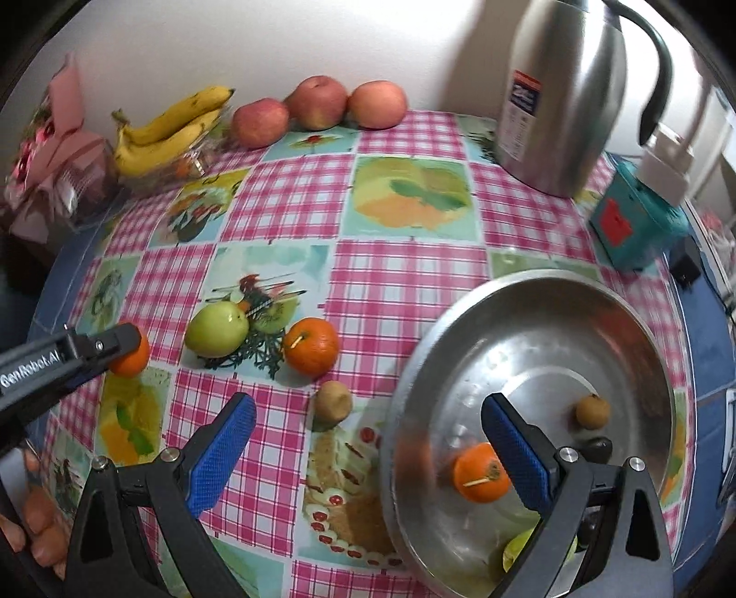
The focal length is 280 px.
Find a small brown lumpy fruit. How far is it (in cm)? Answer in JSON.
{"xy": [332, 403], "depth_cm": 15.7}
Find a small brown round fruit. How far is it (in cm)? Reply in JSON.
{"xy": [592, 412], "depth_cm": 13.5}
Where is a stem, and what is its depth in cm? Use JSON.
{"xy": [476, 483], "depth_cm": 12.2}
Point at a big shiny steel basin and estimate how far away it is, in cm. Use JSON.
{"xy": [543, 313], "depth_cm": 17.7}
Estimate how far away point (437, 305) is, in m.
0.199
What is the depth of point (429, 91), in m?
0.293
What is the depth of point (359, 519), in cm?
14.7
